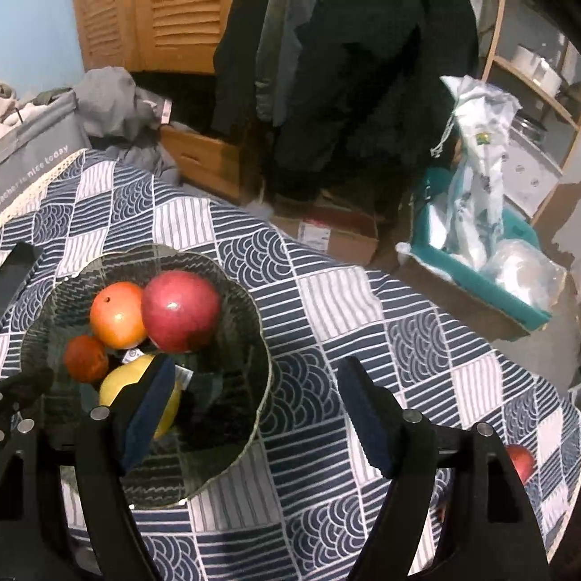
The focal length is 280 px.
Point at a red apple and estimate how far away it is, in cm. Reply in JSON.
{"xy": [181, 303], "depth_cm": 21.2}
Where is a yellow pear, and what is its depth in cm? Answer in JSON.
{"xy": [131, 372], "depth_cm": 19.1}
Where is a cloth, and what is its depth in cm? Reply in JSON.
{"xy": [295, 509], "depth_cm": 16.7}
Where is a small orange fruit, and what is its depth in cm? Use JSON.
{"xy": [116, 319], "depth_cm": 22.1}
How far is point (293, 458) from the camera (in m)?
0.19
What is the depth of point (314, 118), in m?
0.39
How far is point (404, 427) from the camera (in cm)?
6.7
